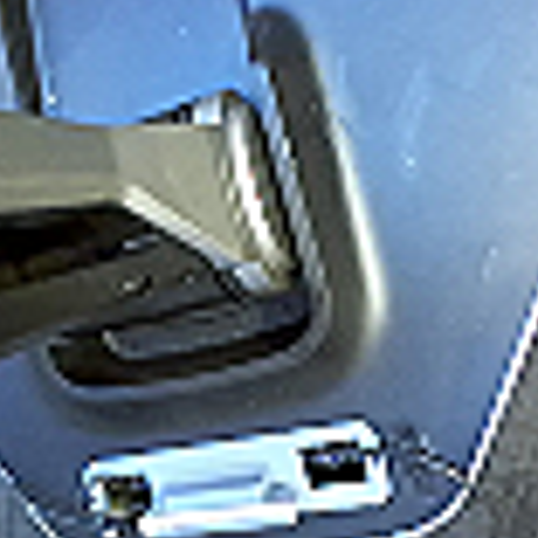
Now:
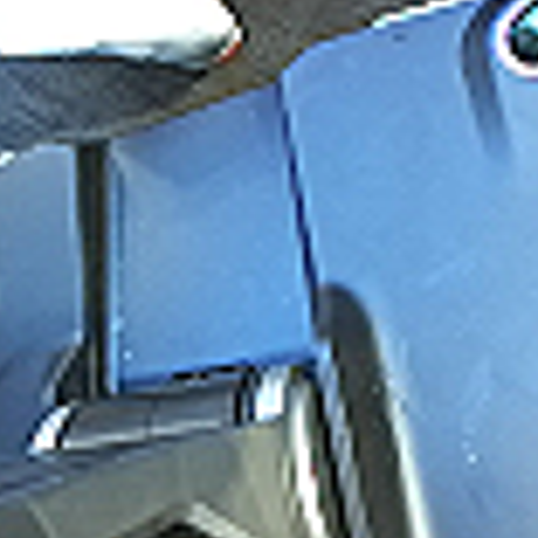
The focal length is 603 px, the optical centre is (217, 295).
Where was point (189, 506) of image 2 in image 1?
[123, 188]
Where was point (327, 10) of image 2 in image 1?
out of view
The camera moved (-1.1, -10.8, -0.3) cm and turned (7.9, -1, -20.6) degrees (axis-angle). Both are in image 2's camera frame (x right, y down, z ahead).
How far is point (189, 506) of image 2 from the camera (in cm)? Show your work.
In image 1: (123, 188)
Lens distortion: small
Corrected for the turn = (123, 188) rotated by (-7.9, 1, 20.6) degrees = (163, 247)
Shift in y = 247 - 506 = -259 px
Pixels from centre = 247 - 295 = -48 px
Depth = (focal length · move down - pixels from centre · move ahead) / shift = (603 · (-10.8) - (-48) · (-0.3)) / (-259) = (-6512.4 - 14.4) / (-259) = -6526.8 / (-259) = 25.2 cm
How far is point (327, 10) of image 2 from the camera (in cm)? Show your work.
In image 1: out of view, so can't triangulate
Depth ≈ 72.6 cm
